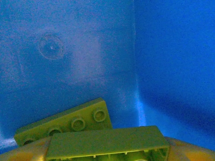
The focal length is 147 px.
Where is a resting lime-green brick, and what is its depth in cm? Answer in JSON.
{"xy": [65, 125], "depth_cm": 9.8}
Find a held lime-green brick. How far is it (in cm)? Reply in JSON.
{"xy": [108, 143], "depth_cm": 7.6}
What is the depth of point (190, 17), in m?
0.070
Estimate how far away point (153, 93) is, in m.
0.105
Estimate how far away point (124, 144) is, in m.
0.075
